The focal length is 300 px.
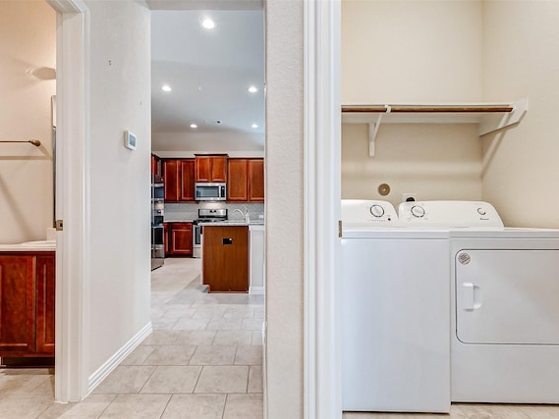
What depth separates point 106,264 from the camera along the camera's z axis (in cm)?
190

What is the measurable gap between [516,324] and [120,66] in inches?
111

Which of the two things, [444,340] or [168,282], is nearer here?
[444,340]

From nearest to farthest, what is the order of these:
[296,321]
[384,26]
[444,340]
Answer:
[296,321]
[444,340]
[384,26]

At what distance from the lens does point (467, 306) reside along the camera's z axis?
148 centimetres

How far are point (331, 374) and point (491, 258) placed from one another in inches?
41.6

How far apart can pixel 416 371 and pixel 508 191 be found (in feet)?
4.43

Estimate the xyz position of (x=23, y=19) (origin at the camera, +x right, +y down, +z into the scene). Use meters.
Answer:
(-1.95, -1.45, 2.41)

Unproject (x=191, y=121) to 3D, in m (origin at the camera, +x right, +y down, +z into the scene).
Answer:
(-1.84, -1.86, 6.47)

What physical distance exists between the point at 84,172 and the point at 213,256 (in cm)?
241

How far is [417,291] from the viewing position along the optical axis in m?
1.46

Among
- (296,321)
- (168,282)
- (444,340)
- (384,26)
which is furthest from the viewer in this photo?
(168,282)

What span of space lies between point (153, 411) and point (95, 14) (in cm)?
218

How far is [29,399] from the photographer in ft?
5.41

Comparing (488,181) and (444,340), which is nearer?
(444,340)

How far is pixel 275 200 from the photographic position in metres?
1.08

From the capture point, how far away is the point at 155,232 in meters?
5.71

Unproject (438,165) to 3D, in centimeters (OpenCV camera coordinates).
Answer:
(117, -32, 219)

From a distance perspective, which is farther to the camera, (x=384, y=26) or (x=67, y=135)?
(x=384, y=26)

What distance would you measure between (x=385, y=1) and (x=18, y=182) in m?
3.07

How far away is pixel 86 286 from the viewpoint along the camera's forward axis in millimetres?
1672

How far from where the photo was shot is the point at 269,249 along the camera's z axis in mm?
1086

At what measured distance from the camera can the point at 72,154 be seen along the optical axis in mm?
1629
